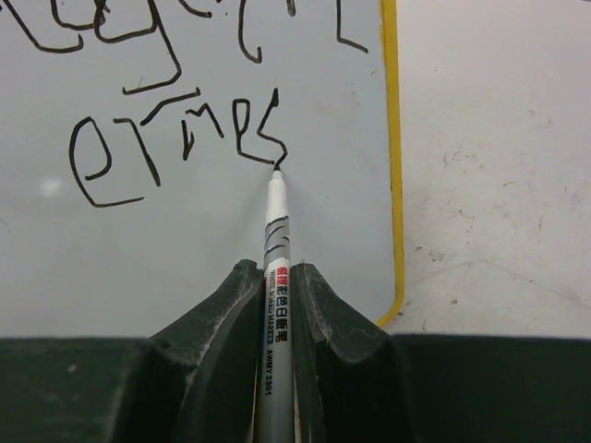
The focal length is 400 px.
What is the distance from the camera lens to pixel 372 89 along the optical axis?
0.608 feet

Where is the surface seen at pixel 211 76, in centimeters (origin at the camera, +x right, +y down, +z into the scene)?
(-3.6, -6.2, 16.8)

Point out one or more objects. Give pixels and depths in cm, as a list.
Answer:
- white marker (276, 249): 14.6 cm

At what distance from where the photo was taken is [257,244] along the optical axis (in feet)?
0.700

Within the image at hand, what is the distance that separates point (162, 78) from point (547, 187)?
30.9cm

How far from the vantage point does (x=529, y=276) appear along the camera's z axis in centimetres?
29.6

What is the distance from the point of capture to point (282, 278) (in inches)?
5.16

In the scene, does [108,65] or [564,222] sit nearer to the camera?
[108,65]

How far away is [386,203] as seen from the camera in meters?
0.217

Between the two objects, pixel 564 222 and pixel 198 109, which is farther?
pixel 564 222

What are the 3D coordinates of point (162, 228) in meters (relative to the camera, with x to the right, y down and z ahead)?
(-0.066, 0.003, 0.197)

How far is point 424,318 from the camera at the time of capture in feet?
0.935

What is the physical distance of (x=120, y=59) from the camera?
0.517ft

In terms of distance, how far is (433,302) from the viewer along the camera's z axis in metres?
0.290

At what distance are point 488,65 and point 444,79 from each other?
0.162ft

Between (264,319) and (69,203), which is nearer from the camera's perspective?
(264,319)

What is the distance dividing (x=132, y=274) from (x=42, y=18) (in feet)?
0.394

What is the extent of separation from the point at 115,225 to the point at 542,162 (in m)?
0.334
